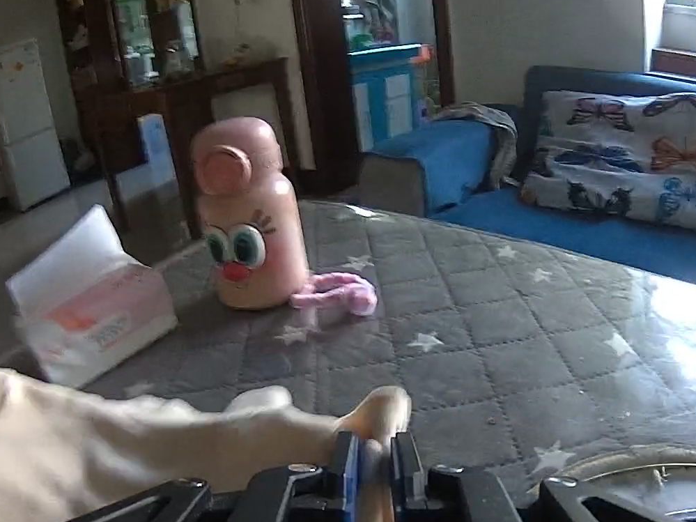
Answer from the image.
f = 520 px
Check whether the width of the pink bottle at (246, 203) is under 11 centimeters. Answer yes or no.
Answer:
Yes
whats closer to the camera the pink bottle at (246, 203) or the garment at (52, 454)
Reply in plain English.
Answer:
The nearer to the camera, of the pink bottle at (246, 203) and the garment at (52, 454), is the garment.
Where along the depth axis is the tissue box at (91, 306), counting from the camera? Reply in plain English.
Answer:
The camera is separated from the tissue box at (91, 306) by 35.4 centimeters.
